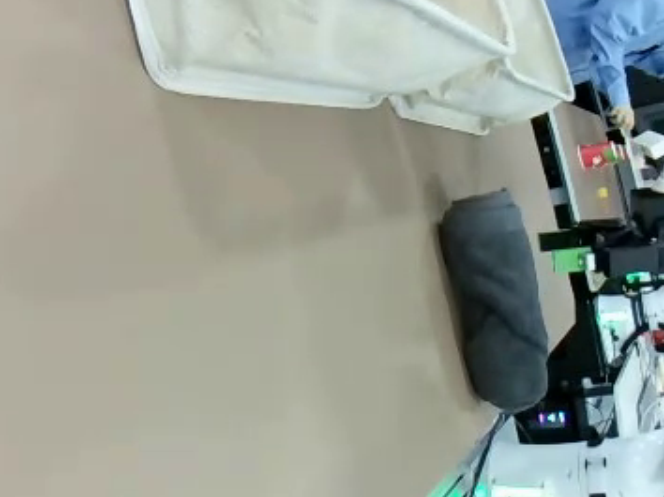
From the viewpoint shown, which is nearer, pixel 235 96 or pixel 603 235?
pixel 235 96

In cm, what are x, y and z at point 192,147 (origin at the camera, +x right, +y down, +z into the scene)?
(-7.7, -5.8, 37.3)

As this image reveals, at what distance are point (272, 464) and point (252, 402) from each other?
3.8 centimetres

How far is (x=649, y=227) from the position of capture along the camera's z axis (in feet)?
2.089

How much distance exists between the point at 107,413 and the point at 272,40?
0.203 metres

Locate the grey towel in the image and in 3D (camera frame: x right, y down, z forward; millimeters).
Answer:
(494,297), at (148, 43, 609)

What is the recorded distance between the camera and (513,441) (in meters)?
1.028

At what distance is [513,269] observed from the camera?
61.2 centimetres

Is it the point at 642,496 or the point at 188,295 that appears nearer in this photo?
the point at 188,295

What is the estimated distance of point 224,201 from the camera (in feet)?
1.266

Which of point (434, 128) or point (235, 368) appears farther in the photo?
point (434, 128)

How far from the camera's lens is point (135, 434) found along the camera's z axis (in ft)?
0.961

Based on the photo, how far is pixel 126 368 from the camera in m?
0.297

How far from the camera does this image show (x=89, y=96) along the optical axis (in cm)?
31.6

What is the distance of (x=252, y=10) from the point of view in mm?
332

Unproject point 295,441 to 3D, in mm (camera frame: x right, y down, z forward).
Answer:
(-22, 114, 391)

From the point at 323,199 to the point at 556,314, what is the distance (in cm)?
62.9

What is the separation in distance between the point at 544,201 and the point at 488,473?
0.447 metres
